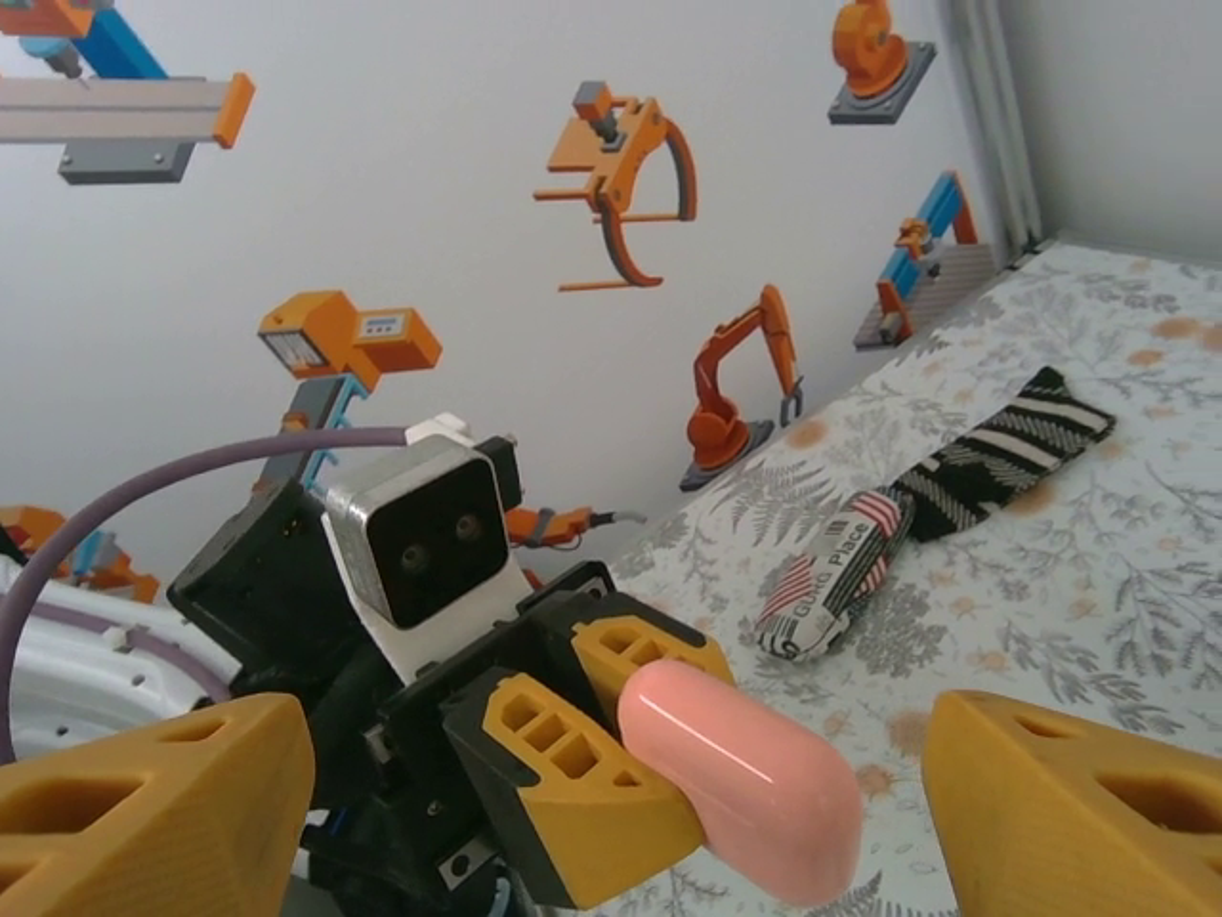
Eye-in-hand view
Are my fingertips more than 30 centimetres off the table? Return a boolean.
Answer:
True.
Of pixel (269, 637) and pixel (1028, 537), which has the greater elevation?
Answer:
Pixel (269, 637).
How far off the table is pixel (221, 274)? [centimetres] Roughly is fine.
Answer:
Approximately 39 centimetres.
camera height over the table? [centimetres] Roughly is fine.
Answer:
Approximately 43 centimetres.
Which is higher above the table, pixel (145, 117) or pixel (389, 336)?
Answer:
Pixel (145, 117).
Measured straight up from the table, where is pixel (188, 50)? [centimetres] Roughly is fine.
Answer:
Approximately 52 centimetres.
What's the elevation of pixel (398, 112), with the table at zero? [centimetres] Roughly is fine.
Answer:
Approximately 42 centimetres.
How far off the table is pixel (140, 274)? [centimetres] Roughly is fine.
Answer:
Approximately 42 centimetres.
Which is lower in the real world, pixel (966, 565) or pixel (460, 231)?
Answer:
Pixel (966, 565).
